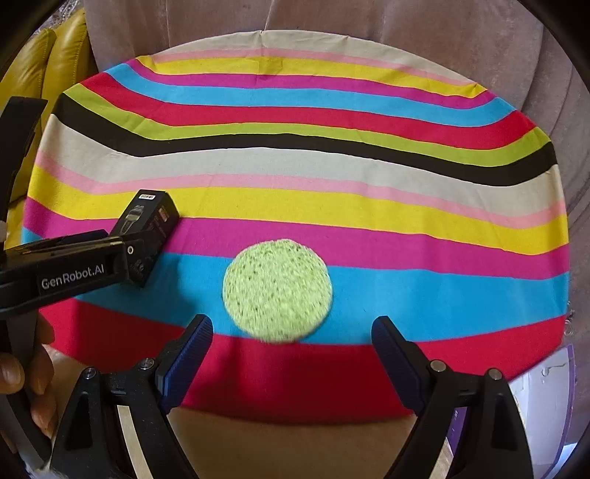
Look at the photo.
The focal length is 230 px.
**Question:** Depth of pixel (326,336) from the viewer (mm)? Leave out the unit.
**Answer:** 153

**Question:** Depth of pixel (232,363) from the viewer (mm)? Leave out the unit.
**Answer:** 142

**Question:** Depth of pixel (108,325) from the viewer (mm)? Leave out the unit.
**Answer:** 145

**Question:** Depth of pixel (369,398) from the viewer (mm)? Leave out the unit.
**Answer:** 129

**Question:** Depth of pixel (282,246) from the viewer (mm)? Leave out the unit.
**Answer:** 175

**Question:** Depth of pixel (194,78) from the viewer (mm)? Leave out the unit.
**Answer:** 341

